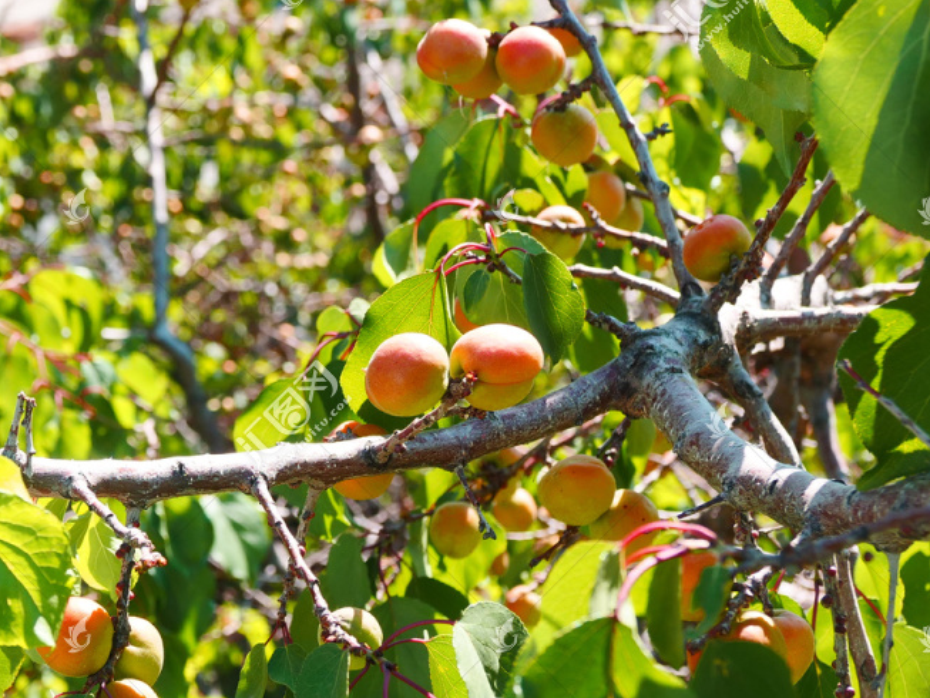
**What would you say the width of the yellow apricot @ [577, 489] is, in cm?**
4

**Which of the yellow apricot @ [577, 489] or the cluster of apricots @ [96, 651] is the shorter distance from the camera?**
cluster of apricots

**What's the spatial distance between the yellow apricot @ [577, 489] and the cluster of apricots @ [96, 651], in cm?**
23

